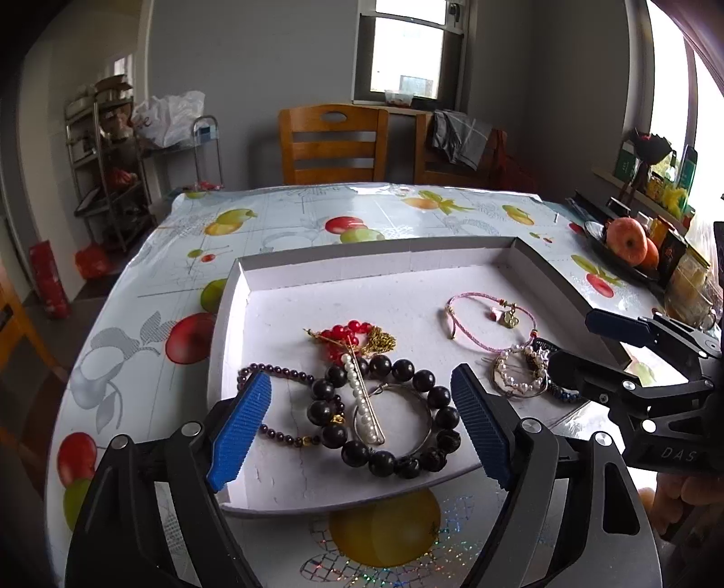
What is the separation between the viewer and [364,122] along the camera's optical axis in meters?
0.918

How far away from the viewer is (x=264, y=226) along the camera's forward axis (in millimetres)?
337

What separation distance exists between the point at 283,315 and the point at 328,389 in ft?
0.285

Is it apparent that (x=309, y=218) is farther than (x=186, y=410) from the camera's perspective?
Yes

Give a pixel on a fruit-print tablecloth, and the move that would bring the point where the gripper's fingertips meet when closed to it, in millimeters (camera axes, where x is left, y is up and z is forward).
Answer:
[150,276], offset (238, 61, 116)

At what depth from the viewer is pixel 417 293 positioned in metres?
0.246

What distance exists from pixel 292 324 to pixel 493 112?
4.659 ft

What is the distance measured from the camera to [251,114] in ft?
2.931

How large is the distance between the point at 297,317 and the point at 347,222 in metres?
0.183

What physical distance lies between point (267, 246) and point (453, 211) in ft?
0.956

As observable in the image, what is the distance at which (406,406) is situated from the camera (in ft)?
0.531

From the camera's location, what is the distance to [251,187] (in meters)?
1.095

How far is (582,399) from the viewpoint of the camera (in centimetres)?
15.6

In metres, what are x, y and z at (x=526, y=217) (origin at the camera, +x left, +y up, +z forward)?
(-0.307, 0.153, 0.444)

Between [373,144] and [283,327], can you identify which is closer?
[283,327]

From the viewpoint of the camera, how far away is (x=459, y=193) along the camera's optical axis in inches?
19.22

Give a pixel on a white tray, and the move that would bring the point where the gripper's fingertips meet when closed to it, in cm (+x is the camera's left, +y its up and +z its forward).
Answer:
[316,271], offset (4.0, 5.9, 11.0)

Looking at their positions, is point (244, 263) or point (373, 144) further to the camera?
point (373, 144)

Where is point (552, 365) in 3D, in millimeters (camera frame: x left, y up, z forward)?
(-100, -35, 119)
